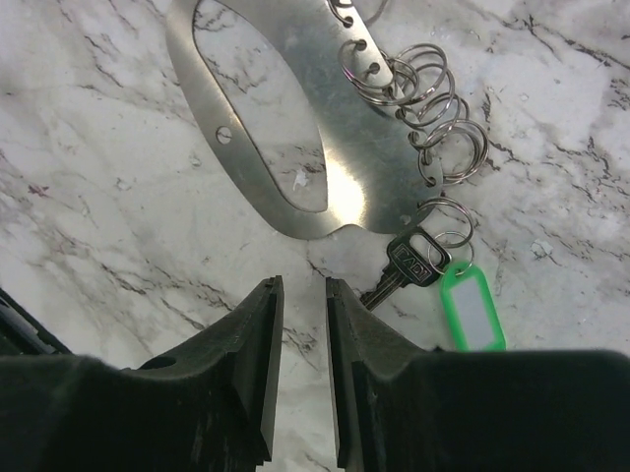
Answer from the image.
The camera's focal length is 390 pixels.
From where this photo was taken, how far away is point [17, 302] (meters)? Roughly 0.235 m from the viewpoint.
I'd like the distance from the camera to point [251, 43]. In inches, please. Roughly 6.4 in from the viewpoint.
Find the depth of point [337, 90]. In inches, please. The camera is 6.2 in from point [337, 90].
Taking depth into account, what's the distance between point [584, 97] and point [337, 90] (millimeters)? Somewhere around 90 mm.
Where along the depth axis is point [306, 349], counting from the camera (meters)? Its depth is about 0.187 m.
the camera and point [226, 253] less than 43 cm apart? Yes.
